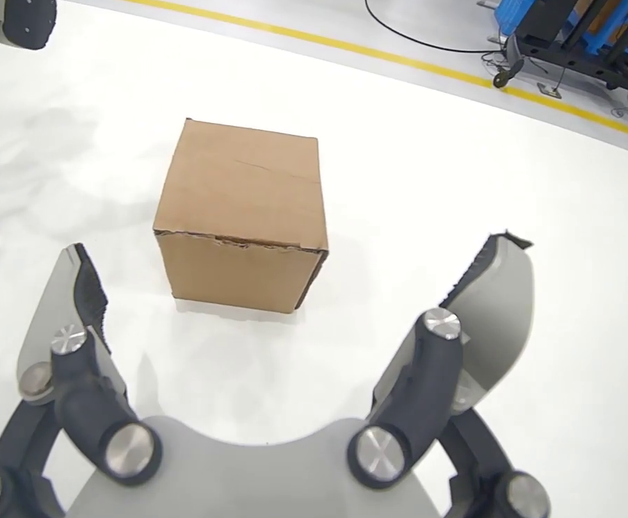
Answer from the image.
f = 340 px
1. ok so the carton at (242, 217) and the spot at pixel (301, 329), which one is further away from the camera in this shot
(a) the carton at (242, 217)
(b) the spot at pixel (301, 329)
b
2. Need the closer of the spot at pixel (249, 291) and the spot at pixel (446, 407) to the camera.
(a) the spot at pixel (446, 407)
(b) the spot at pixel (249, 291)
a
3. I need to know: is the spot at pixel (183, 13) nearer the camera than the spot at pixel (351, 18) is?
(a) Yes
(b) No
a
